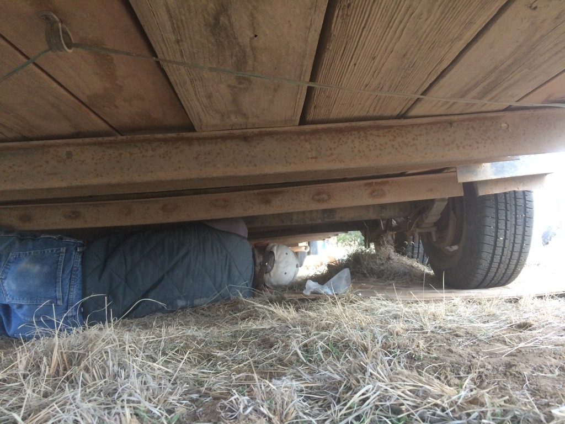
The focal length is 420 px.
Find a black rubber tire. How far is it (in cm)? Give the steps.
Location: (486, 240)
Opposite edges: (446, 285), (532, 193)
Apparent span = √((532 - 446)² + (285 - 193)²) = 126 px
Real span ≈ 41.5 cm
Distance from the camera = focal length × real span / apparent span = 420 × 41.5 / 126 = 138.3 cm
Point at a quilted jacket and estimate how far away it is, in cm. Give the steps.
Location: (164, 271)
Opposite edges: (83, 284), (252, 257)
Apparent span = √((252 - 83)² + (284 - 257)²) = 171 px
Real span ≈ 57.8 cm
Distance from the camera = focal length × real span / apparent span = 420 × 57.8 / 171 = 142.0 cm
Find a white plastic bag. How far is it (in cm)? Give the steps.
Location: (331, 284)
Opposite edges: (302, 291), (351, 279)
Apparent span = √((351 - 302)² + (291 - 279)²) = 50 px
Real span ≈ 18.6 cm
Distance from the camera = focal length × real span / apparent span = 420 × 18.6 / 50 = 156.2 cm
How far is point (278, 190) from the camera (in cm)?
140.7
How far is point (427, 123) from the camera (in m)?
1.003
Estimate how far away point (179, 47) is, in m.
0.727
